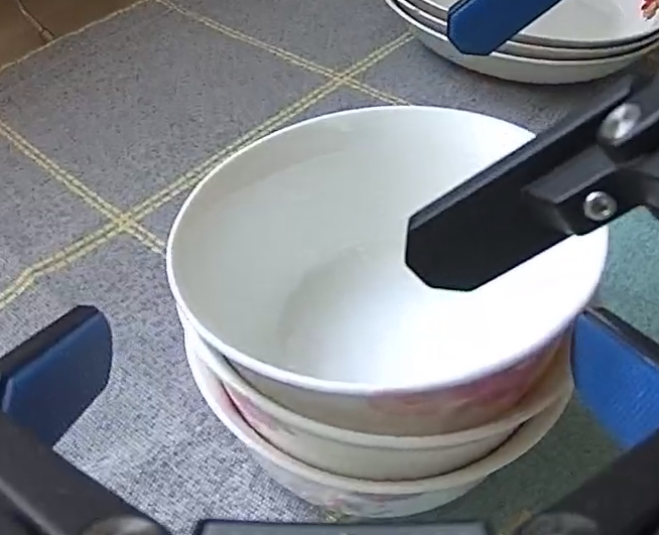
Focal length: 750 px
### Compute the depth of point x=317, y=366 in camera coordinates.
About 21.4 cm.

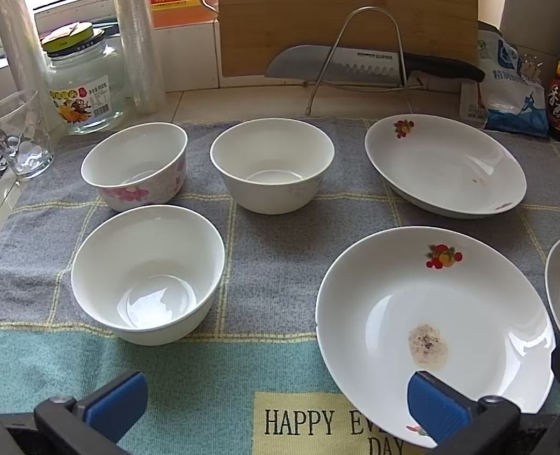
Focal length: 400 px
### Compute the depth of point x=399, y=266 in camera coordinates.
About 31.3 cm.

